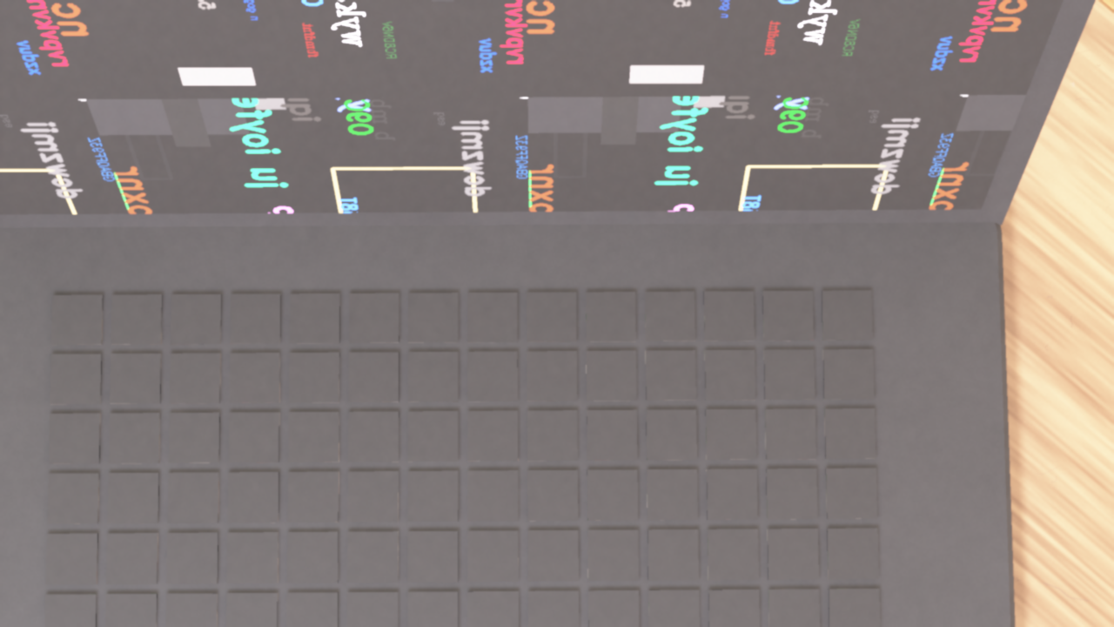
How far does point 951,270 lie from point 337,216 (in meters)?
0.199

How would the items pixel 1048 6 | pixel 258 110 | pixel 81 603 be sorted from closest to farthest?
pixel 1048 6, pixel 258 110, pixel 81 603

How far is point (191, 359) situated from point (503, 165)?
4.73 inches

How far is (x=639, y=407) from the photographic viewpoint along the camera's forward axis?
2.048ft

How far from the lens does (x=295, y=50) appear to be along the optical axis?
54.2cm

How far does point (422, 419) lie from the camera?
2.042 feet

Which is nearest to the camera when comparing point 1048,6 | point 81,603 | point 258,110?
point 1048,6

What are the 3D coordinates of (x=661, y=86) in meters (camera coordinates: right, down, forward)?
(0.030, -0.065, 0.560)

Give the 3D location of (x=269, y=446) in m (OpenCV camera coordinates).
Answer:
(-0.091, 0.042, 0.621)

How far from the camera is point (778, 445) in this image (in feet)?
2.041

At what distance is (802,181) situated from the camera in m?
0.607

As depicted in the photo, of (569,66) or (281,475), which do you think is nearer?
(569,66)

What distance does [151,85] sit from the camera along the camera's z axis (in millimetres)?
557

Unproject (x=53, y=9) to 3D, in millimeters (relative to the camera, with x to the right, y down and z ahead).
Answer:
(-135, -82, 524)

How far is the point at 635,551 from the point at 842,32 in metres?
0.181

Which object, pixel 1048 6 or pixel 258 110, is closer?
pixel 1048 6

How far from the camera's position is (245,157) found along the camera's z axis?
592 mm

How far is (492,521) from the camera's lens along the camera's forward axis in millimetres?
619

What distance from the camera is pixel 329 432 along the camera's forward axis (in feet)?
2.039

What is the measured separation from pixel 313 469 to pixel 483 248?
0.292 ft

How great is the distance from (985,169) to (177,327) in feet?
0.851

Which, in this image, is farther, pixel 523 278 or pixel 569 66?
pixel 523 278

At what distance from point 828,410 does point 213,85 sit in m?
0.219
